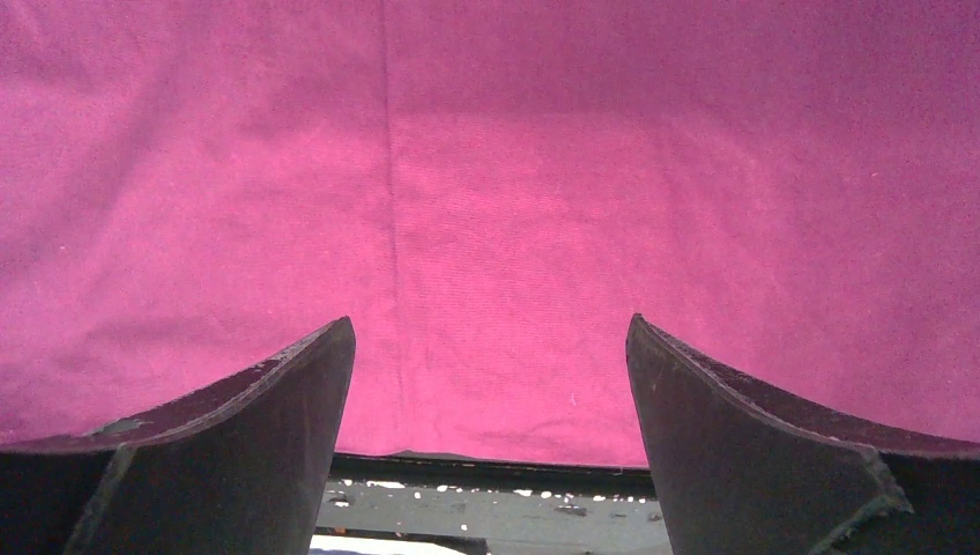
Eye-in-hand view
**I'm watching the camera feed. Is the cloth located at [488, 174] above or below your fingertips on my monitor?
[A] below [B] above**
[B]

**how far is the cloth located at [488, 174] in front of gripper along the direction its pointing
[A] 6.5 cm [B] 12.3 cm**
[B]

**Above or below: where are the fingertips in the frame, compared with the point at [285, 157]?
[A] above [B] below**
[B]

